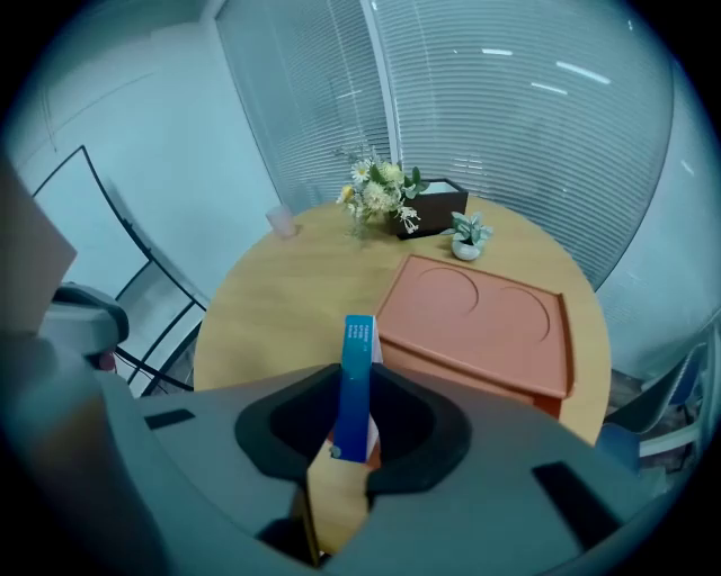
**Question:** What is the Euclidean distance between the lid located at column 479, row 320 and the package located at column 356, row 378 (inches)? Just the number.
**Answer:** 6.4

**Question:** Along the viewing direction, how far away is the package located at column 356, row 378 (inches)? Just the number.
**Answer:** 4.0

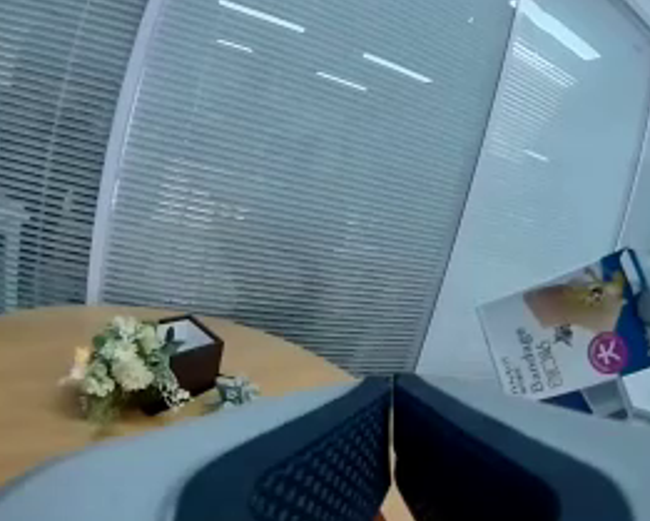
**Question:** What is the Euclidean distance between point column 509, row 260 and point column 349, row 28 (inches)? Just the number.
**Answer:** 42.9

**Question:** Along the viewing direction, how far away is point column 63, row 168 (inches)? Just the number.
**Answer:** 36.1

